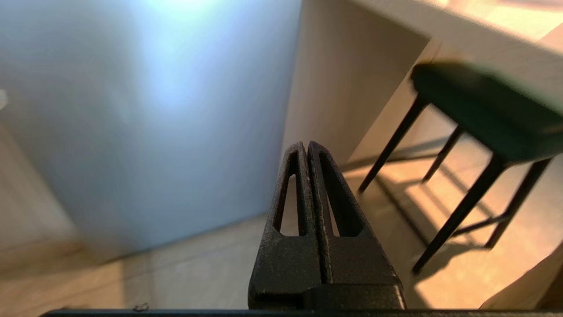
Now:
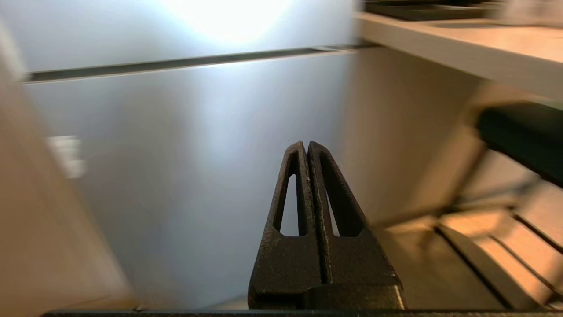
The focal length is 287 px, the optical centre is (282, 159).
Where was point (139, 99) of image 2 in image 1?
[70, 30]
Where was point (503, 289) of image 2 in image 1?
[421, 225]
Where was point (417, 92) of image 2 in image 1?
[364, 45]
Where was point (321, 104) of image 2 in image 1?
[270, 50]
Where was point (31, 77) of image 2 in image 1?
out of view
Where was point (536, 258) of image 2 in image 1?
[450, 200]
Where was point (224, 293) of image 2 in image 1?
[176, 233]
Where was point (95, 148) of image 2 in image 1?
[21, 82]
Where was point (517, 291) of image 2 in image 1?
[430, 225]
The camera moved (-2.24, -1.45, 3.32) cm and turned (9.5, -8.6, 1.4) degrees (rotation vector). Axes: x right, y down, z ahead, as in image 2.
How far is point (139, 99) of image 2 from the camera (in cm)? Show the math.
In image 1: (70, 30)
Lens distortion: small
With the camera's turn undone = (70, 30) rotated by (-9.5, 8.6, -1.4) degrees = (137, 96)
Shift in y = 96 - 99 = -3 px, too small to triangulate
Depth: about 53.7 cm
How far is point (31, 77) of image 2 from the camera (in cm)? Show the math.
In image 1: out of view, so can't triangulate
Depth: about 47.2 cm
